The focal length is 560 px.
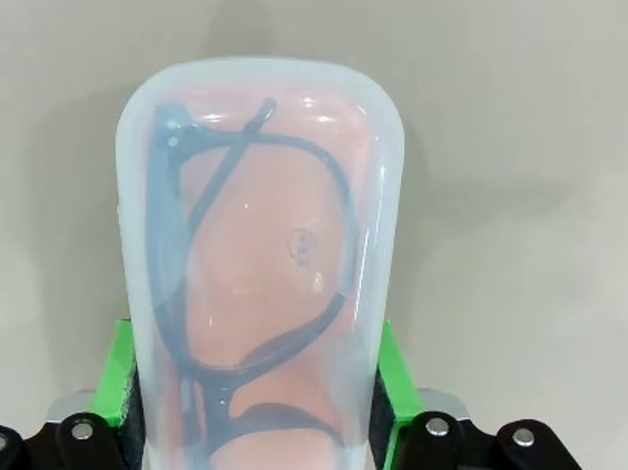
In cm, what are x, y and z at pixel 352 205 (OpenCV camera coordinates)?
(0.8, -0.6, 11.4)

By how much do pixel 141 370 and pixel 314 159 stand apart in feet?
0.20

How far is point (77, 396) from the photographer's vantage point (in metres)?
0.11

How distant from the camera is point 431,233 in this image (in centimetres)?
18.3

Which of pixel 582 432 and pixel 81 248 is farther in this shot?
pixel 582 432

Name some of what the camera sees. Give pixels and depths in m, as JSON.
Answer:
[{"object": "translucent case", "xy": [258, 293], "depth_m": 0.116}]

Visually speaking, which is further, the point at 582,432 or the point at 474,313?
the point at 582,432

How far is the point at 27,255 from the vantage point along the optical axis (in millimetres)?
163

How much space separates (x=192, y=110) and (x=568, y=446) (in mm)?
237

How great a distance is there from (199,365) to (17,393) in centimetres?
11.0

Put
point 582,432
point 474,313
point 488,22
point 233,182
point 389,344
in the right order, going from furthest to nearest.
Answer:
point 582,432, point 474,313, point 488,22, point 389,344, point 233,182

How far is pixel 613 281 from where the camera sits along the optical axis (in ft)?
0.67

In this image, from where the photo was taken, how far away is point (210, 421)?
122 mm

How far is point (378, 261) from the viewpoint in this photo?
11.9 cm

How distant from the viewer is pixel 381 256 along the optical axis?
12.0cm

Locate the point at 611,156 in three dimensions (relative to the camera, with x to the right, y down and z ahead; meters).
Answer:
(0.109, -0.028, 0.183)

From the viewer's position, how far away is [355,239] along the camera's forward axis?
11.6 centimetres

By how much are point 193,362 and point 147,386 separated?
1.3 cm
